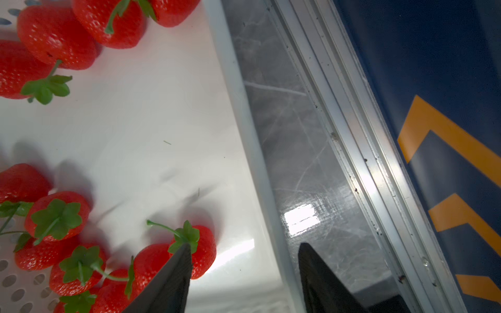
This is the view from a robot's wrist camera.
- Q: how far are the fingertips from the strawberry at pixel (58,214)?
a) 343 millimetres b) 237 millimetres c) 164 millimetres d) 114 millimetres
- c
